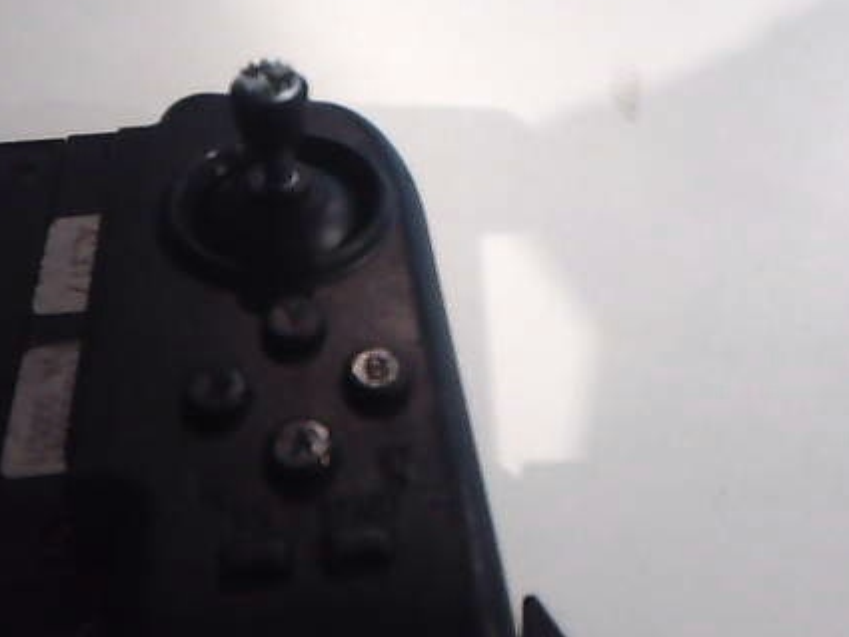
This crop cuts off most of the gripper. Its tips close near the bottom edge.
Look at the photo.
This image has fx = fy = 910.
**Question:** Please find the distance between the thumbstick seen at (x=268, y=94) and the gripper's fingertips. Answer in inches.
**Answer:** It measures 2.3 inches.

